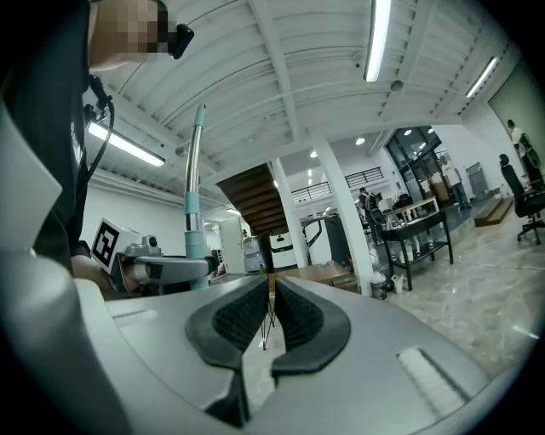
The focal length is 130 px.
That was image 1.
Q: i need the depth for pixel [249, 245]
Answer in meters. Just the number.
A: 3.09
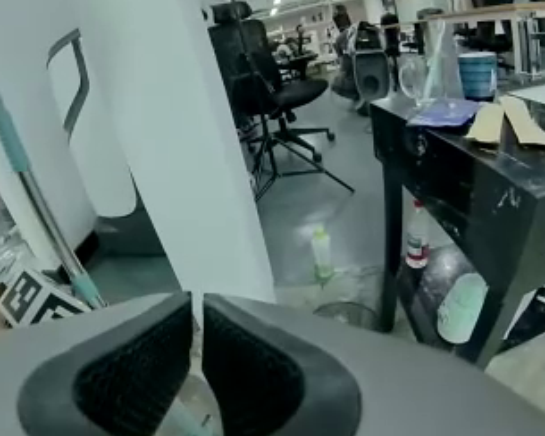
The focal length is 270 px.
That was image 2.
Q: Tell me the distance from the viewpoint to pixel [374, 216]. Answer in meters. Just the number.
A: 1.19
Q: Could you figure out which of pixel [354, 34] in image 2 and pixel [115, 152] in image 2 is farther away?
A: pixel [354, 34] in image 2
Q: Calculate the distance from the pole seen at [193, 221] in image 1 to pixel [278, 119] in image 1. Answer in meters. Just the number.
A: 2.13
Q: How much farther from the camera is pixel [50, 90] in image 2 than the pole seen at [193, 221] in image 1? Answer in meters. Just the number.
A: 0.74
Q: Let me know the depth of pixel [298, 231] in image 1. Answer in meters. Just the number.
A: 2.21
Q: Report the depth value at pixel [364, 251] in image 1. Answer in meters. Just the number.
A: 1.51
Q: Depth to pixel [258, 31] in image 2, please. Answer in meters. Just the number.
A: 1.72
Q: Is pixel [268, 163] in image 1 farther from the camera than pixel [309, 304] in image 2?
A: yep
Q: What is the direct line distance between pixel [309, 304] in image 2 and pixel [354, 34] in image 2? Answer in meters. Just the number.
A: 2.12
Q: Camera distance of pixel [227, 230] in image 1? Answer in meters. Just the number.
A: 4.18
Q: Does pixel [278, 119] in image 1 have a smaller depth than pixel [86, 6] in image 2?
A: nope
